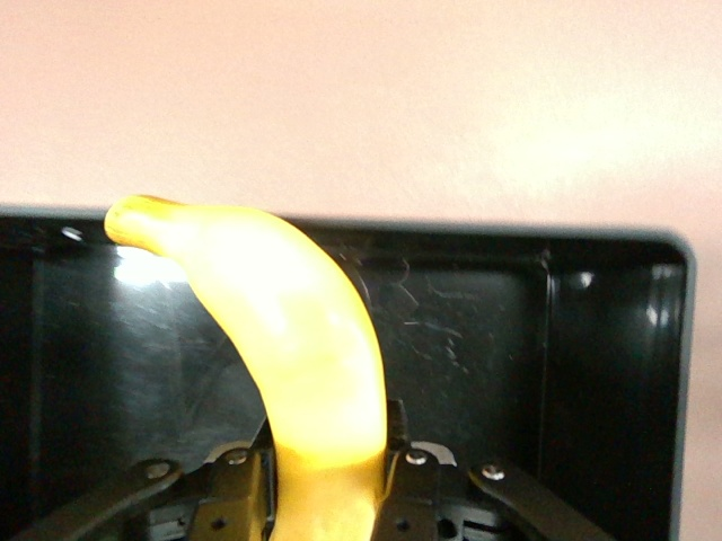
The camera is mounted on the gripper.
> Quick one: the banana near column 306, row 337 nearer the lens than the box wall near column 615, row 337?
yes
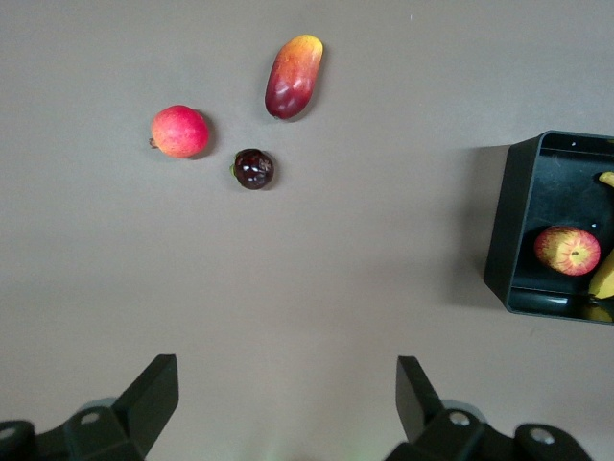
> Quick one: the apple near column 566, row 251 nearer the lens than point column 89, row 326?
yes
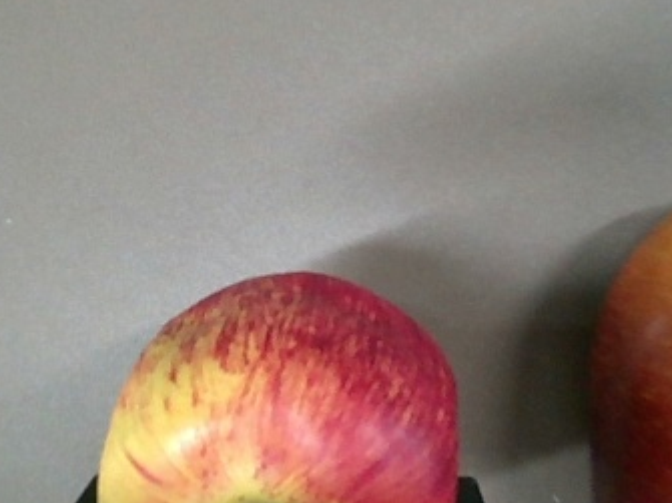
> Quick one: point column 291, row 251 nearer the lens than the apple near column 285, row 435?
no
